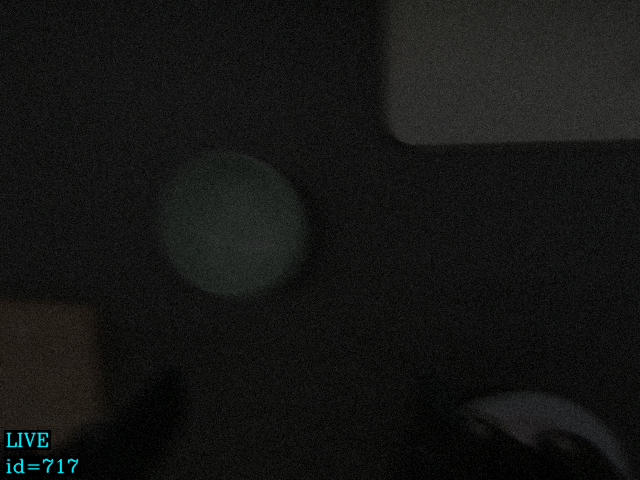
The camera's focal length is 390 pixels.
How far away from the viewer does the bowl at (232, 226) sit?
About 0.418 m
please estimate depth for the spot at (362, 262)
About 0.422 m
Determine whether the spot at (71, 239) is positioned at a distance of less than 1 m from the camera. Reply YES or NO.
YES
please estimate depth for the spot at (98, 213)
About 0.433 m
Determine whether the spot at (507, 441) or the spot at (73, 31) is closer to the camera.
The spot at (507, 441)
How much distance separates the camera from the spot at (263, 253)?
About 0.411 m
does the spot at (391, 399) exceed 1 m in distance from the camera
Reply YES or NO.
NO
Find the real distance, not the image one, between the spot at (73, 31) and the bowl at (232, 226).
About 0.259 m
